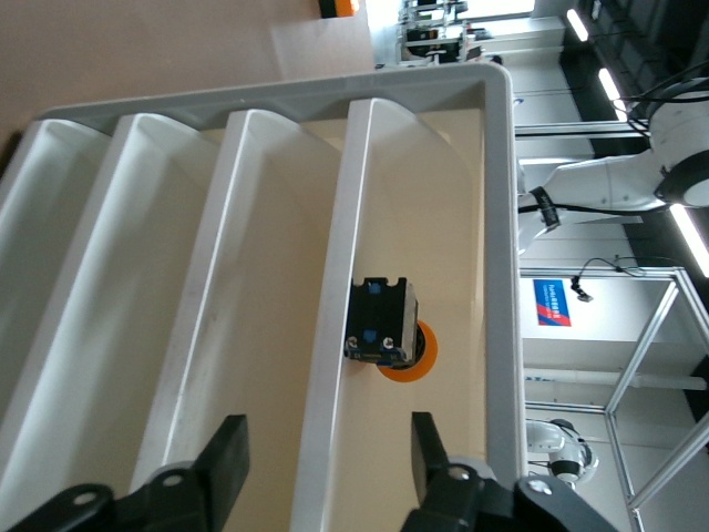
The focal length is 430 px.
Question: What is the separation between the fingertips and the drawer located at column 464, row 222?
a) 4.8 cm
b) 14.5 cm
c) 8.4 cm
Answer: b) 14.5 cm

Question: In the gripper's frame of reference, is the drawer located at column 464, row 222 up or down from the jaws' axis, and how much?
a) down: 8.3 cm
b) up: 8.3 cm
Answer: b) up: 8.3 cm

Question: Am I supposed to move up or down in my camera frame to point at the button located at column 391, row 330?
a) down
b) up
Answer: b) up

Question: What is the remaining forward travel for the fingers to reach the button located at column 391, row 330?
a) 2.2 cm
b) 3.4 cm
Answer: a) 2.2 cm

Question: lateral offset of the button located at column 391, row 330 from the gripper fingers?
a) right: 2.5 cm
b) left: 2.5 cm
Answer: a) right: 2.5 cm

